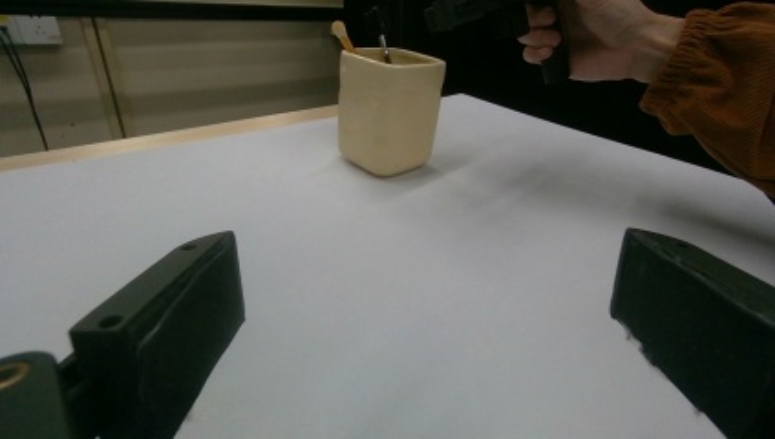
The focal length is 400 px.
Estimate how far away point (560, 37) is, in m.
0.379
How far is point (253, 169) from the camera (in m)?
0.389
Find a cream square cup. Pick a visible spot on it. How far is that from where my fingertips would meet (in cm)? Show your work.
Where the fingertips would meet: pixel (424, 242), depth ~ 11.2 cm
Cream square cup: pixel (388, 92), depth ~ 35.1 cm
Ahead = object depth - fingertip depth = 35.1 - 11.2 = 23.9 cm
Right of the fingertips ~ -0.9 cm
Down from the fingertips ~ -11.9 cm
Distance = sqrt(ahead**2 + right**2 + down**2) = sqrt(23.9**2 + (-0.9)**2 + (-11.9)**2) = 26.7 cm
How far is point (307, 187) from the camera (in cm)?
37.0
